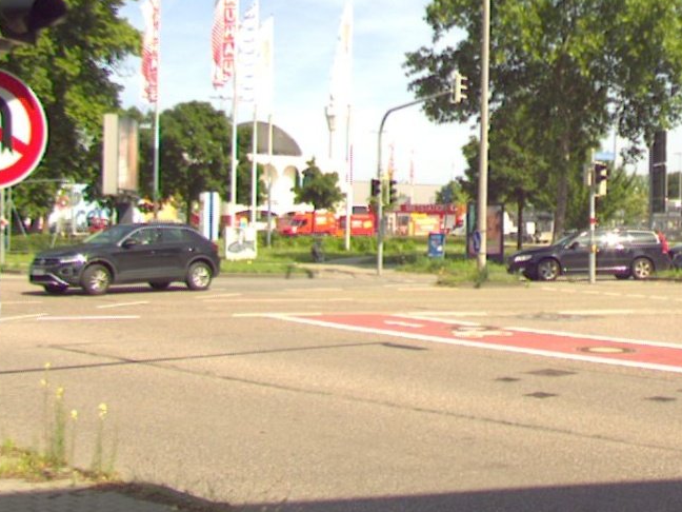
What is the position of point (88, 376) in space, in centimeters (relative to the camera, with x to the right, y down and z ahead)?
(-248, 117, 1134)

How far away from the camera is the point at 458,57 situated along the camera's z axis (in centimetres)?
3650

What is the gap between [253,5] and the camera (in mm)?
50705

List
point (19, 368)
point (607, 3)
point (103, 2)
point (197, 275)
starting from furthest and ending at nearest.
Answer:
point (103, 2) > point (607, 3) > point (197, 275) > point (19, 368)

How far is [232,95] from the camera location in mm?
50463

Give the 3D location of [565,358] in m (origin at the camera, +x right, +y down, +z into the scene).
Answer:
(2.66, 1.19, 12.26)

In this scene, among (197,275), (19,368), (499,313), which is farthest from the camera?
(197,275)

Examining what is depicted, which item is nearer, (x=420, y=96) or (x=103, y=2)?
(x=420, y=96)

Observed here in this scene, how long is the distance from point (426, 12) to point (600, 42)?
23.5 feet

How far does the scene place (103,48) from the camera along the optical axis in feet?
211

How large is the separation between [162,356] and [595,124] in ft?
97.2

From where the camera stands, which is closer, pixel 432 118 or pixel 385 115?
pixel 385 115

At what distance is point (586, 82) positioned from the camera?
3723cm

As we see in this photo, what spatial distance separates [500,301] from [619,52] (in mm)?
13566

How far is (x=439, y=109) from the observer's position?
36.6m

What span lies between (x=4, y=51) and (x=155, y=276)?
42136 millimetres

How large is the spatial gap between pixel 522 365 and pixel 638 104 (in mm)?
29110

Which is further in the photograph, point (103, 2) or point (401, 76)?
point (103, 2)

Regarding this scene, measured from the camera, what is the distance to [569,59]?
3318cm

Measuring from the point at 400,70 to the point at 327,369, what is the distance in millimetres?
26579

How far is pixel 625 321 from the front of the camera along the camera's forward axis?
1763 cm

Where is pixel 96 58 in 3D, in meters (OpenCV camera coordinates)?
(-13.65, -11.06, 62.97)

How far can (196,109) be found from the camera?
2580 inches
